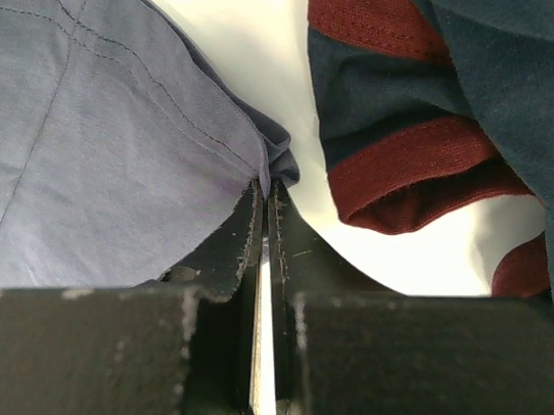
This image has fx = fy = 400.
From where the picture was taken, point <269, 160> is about 13.4 cm away.
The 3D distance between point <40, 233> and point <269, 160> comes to 13.5 cm.
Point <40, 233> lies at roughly 19.6 cm from the camera.
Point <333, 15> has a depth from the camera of 10.3 cm.
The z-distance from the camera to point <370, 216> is 12.1 cm.
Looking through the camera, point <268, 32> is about 12.4 cm away.
